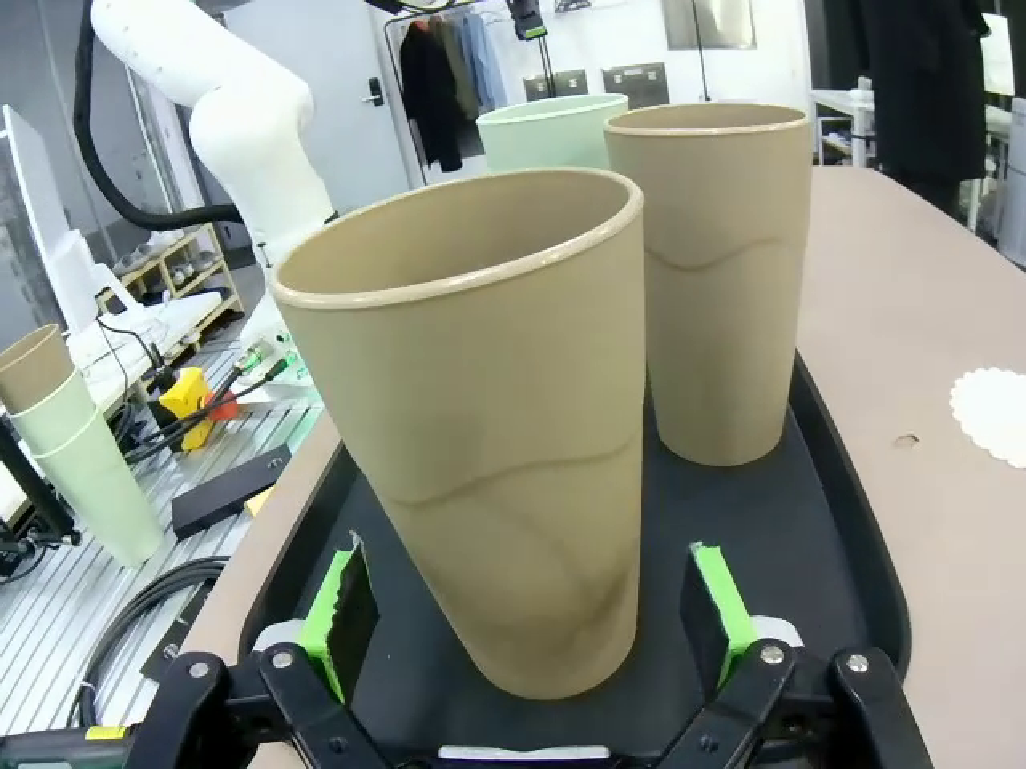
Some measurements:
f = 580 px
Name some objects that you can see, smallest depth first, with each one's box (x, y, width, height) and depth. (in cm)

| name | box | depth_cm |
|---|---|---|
| brown plastic cup | [273, 170, 371, 529] | 9.8 |
| brown plastic cup | [606, 103, 205, 363] | 18.1 |
| black tray | [240, 360, 671, 398] | 21.6 |
| white paper doily | [949, 368, 77, 101] | 25.6 |
| light green cup | [476, 93, 152, 80] | 26.8 |
| brown plastic cup | [0, 325, 74, 88] | 37.2 |
| light green cup | [10, 370, 86, 85] | 39.4 |
| light green cup | [34, 409, 130, 160] | 42.8 |
| yellow device | [152, 367, 61, 83] | 64.2 |
| black coat | [851, 0, 138, 181] | 125.7 |
| black coat | [399, 24, 64, 147] | 338.1 |

